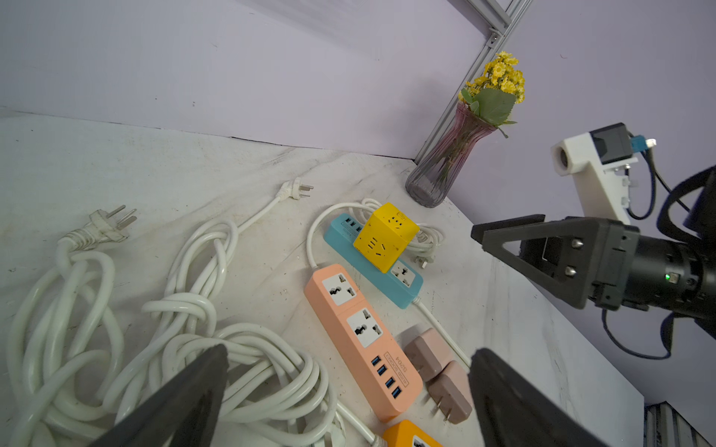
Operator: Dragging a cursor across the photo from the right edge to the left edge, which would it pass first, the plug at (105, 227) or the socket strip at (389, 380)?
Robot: the socket strip
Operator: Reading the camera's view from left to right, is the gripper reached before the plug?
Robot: no
